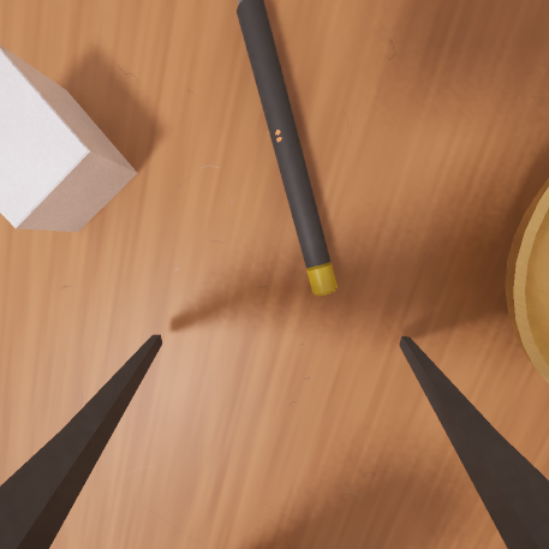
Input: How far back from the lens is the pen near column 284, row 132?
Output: 8.7 centimetres
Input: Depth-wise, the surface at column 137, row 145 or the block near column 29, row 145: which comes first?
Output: The block near column 29, row 145
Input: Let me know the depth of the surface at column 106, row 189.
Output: 9.4 centimetres
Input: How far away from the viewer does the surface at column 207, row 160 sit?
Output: 9.7 centimetres
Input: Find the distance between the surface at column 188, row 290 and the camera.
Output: 10.2 centimetres
